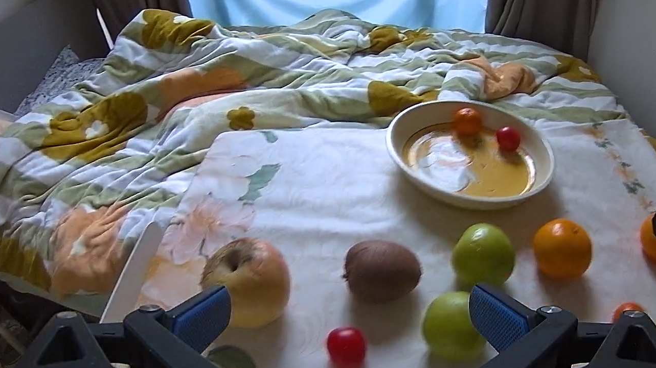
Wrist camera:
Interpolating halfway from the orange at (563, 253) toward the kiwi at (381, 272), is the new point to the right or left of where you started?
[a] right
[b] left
[b] left

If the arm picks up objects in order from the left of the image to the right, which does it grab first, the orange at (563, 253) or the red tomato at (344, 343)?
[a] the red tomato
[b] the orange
[a] the red tomato

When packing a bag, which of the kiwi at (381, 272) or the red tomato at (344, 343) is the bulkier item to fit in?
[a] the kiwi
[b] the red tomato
[a] the kiwi

